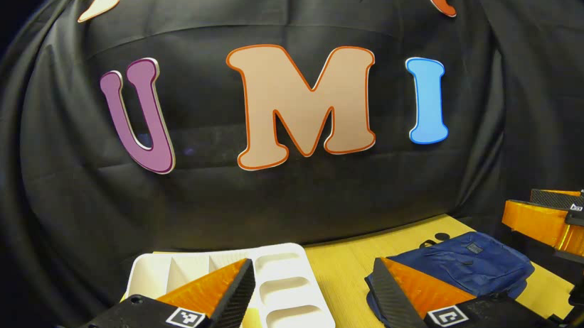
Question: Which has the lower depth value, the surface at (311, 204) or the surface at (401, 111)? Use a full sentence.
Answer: The nearer to the camera, of the surface at (311, 204) and the surface at (401, 111), is the surface at (401, 111).

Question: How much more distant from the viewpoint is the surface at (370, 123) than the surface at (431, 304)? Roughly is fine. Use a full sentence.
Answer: Subtracting the depth of the surface at (431, 304) from that of the surface at (370, 123) gives 38 cm.

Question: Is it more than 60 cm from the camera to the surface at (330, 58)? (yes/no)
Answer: no

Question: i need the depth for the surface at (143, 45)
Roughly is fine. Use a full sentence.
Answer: The estimated depth of the surface at (143, 45) from the camera is 33 cm.

